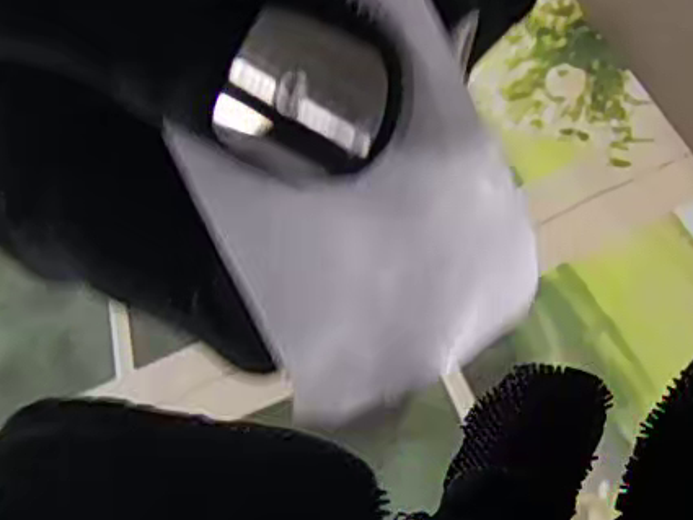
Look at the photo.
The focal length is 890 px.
depth to the surface at 463,398 (inches) = 21.6
the surface at 667,57 observed depth (inches) = 21.9
nearer item, the surface at 369,163 vs the surface at 75,237 = surface at 369,163
the surface at 428,349 range from camera (inches) = 4.5
measured depth of the surface at 597,364 (inches) = 21.2
camera range to the surface at 620,286 (inches) = 22.4
